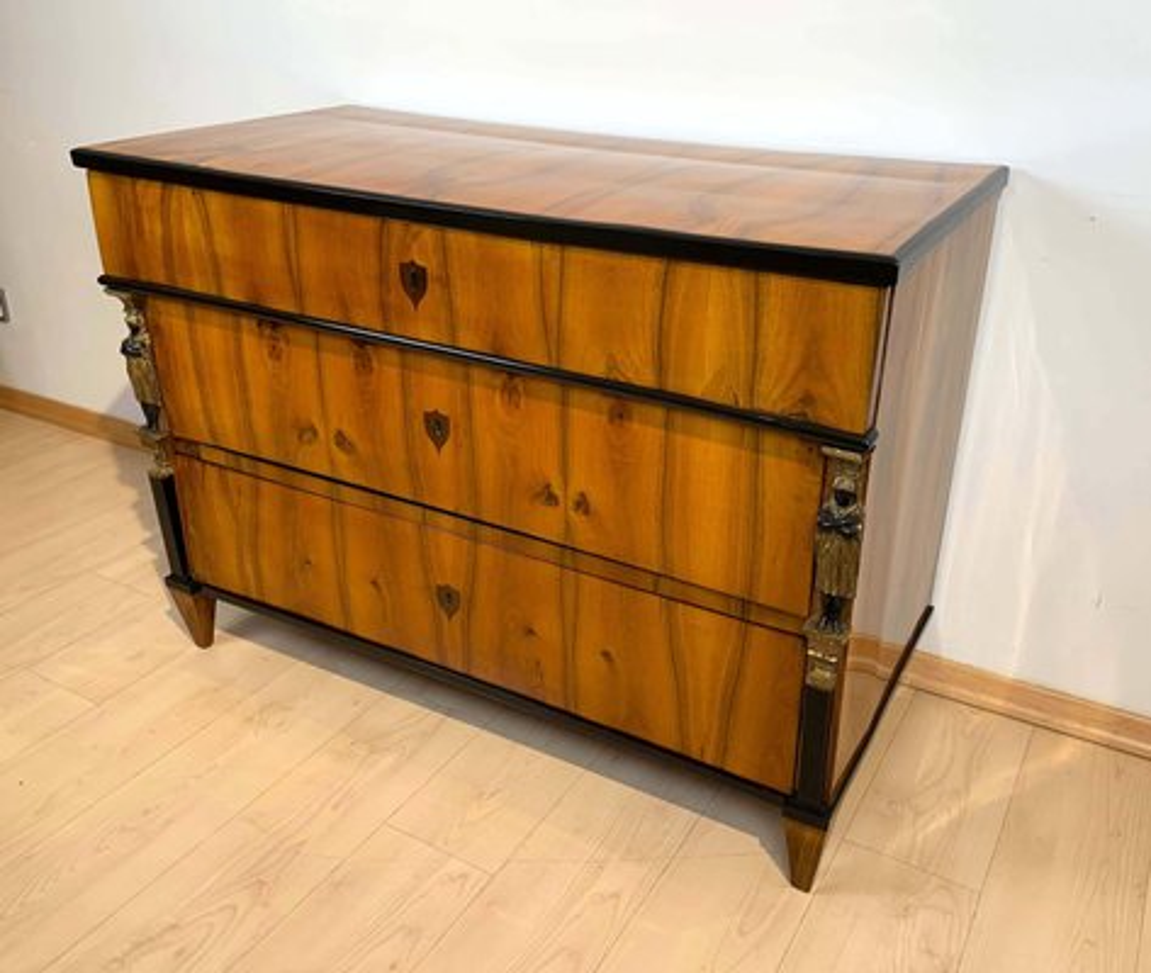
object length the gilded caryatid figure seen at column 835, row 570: 0.30 m
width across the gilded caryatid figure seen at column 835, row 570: 0.05 m
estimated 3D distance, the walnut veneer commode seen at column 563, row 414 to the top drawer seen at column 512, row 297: 0.17 m
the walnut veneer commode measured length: 1.19 m
